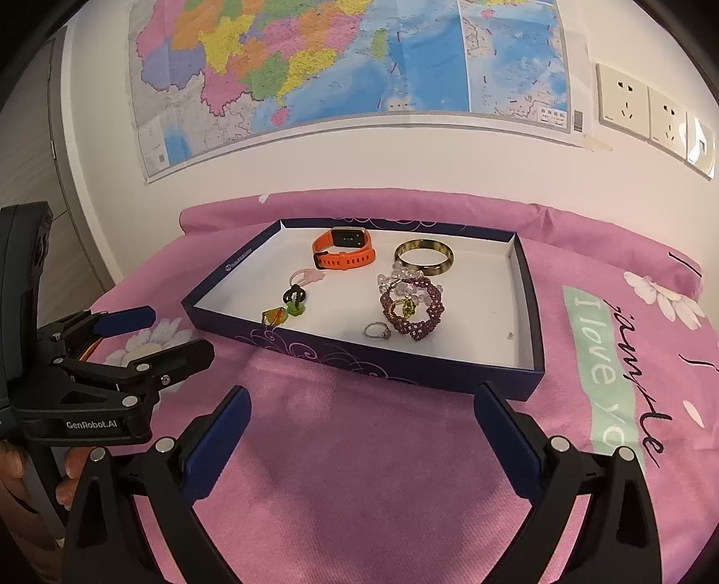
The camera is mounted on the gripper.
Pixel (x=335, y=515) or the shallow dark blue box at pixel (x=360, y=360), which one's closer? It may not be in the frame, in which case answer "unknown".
Pixel (x=335, y=515)
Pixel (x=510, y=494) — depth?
Around 0.105 m
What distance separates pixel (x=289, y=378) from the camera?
Around 0.187 m
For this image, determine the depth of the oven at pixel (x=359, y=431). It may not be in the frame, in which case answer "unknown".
unknown
